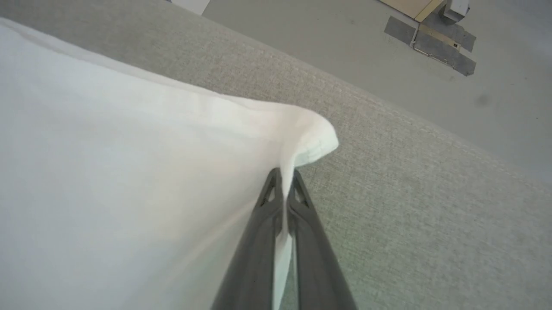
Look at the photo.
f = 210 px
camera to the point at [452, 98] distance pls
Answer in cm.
approx. 50.2 cm

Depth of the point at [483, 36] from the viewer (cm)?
approx. 51.6 cm

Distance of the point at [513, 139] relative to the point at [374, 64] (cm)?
approx. 40.5 cm

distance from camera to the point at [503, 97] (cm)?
approx. 51.4 cm

